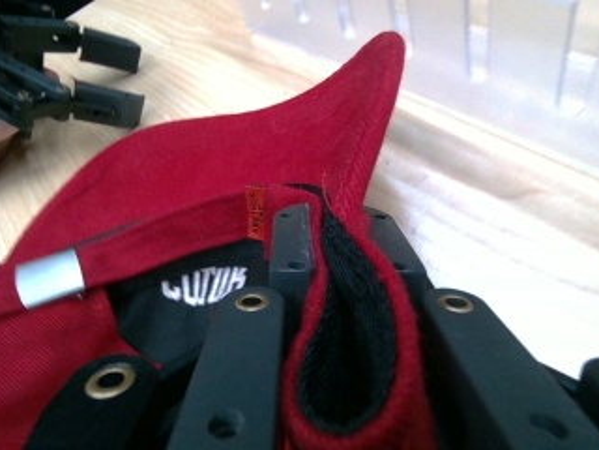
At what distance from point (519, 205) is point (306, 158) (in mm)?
93

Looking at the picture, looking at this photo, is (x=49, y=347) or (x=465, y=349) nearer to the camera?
(x=465, y=349)

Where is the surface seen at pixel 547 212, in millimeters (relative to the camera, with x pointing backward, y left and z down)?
(-162, -99, -5)

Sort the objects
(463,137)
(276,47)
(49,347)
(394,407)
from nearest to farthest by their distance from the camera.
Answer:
1. (394,407)
2. (49,347)
3. (463,137)
4. (276,47)

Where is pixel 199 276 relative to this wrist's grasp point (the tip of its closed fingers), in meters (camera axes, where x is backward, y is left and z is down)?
(-0.061, 0.050, 0.018)

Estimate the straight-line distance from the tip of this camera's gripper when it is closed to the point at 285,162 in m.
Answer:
0.091

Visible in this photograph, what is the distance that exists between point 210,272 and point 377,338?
4.38 inches

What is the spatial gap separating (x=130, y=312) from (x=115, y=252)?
2.7 cm

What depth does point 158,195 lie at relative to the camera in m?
0.207

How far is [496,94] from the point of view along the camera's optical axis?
0.173m

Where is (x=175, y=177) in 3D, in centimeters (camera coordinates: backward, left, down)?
(-20.9, 6.5, -2.5)

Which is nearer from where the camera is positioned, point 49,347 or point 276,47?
point 49,347

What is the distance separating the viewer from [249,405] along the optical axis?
5.2cm

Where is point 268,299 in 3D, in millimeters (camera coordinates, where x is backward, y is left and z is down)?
(-75, 6, 14)

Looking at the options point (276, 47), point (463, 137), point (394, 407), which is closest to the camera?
point (394, 407)

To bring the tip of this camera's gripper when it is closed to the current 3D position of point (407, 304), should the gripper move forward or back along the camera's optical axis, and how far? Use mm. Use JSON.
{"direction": "back", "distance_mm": 36}

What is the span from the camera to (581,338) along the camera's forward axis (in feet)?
0.442

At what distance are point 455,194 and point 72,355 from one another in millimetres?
172

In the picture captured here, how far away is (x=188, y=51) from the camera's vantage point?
31.2 centimetres

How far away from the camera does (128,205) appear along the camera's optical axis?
0.207m

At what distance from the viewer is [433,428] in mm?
62

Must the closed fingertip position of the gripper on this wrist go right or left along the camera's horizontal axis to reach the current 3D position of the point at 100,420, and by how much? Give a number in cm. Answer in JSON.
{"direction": "left", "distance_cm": 3.3}

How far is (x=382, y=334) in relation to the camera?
0.072 m

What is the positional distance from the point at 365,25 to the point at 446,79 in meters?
0.051

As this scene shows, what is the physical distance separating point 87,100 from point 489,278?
0.238m

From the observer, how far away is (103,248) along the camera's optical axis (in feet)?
0.565
